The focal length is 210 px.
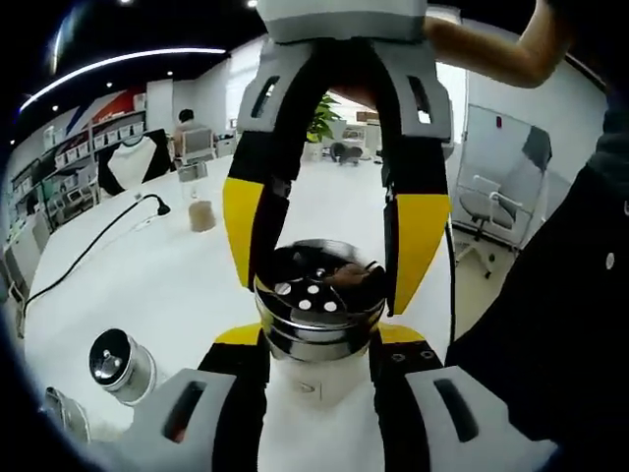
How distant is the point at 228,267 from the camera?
259 millimetres

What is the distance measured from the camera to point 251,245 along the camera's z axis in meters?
0.08

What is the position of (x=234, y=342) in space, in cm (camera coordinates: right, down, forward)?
(-4.0, 4.9, 7.9)

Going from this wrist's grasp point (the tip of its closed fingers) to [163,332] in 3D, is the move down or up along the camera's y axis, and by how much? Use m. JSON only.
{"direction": "down", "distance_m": 0.055}

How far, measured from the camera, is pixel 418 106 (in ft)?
0.22

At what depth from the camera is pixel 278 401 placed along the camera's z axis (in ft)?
0.39

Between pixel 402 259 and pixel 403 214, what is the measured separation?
0.050 feet

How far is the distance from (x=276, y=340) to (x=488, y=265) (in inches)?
74.01

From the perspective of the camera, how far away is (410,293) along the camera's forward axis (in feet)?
0.23

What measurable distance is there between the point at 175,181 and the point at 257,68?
10.587ft

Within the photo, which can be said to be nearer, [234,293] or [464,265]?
[234,293]

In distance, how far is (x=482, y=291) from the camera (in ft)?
3.82

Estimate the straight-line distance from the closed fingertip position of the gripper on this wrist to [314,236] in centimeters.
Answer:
21.8

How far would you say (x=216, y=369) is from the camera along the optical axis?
0.191 feet

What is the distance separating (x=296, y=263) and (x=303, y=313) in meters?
0.03

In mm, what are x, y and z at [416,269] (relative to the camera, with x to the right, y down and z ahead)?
(34, 13, 67)

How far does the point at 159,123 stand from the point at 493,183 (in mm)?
5784

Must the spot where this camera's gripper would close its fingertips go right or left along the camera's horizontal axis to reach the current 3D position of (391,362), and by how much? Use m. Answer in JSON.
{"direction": "right", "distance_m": 0.030}

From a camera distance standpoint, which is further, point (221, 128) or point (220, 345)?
point (221, 128)

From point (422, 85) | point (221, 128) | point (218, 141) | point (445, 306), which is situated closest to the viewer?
point (422, 85)

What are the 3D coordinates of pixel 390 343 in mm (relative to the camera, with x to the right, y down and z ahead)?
(31, 49, 80)

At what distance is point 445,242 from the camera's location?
330 millimetres

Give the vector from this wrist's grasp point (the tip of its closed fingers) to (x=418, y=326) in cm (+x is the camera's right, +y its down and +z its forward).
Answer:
(10.3, 4.6, 5.9)

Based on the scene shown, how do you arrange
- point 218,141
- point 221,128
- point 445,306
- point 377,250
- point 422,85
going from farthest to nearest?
1. point 221,128
2. point 218,141
3. point 377,250
4. point 445,306
5. point 422,85

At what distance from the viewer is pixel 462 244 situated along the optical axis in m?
1.64

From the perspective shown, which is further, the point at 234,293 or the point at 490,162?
the point at 490,162

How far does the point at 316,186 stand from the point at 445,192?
1.736 ft
